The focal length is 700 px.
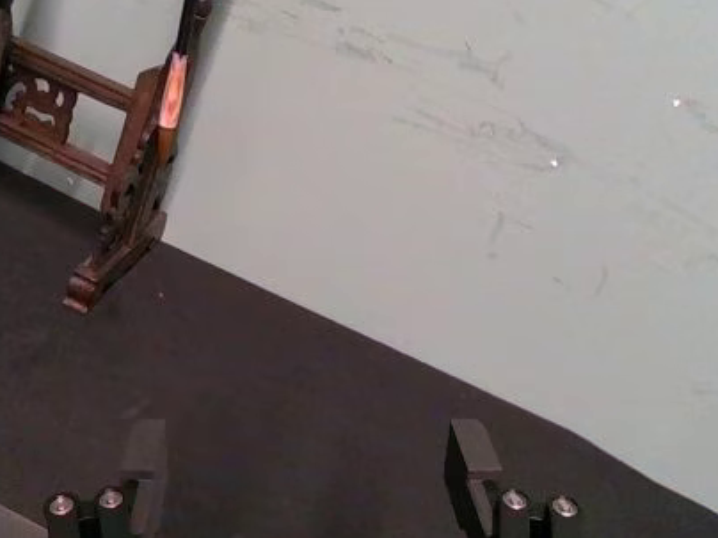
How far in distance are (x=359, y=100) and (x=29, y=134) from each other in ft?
0.599

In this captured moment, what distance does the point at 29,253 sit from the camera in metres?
0.372

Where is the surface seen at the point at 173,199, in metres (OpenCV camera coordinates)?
(-0.115, -0.043, 0.424)

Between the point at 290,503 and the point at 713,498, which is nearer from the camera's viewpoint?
the point at 290,503

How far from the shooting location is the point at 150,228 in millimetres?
407

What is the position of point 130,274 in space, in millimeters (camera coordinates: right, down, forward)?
(-133, 3, 397)

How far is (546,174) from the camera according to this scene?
1.251 feet

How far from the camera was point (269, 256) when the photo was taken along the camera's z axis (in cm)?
42.8

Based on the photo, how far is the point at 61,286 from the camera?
0.360 m

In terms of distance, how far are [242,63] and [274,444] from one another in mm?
206

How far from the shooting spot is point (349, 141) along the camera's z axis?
0.391 metres

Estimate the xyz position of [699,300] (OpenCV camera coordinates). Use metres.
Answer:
(0.180, 0.016, 0.396)

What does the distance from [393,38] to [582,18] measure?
0.092m

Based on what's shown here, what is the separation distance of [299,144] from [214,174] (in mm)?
57

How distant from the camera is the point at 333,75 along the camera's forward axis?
37.7 cm

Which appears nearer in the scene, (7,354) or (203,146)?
(7,354)

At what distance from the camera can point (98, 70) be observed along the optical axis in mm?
400

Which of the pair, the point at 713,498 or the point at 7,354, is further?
the point at 713,498

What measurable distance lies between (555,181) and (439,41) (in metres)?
0.096

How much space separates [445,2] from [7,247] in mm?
268

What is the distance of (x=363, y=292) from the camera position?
428mm
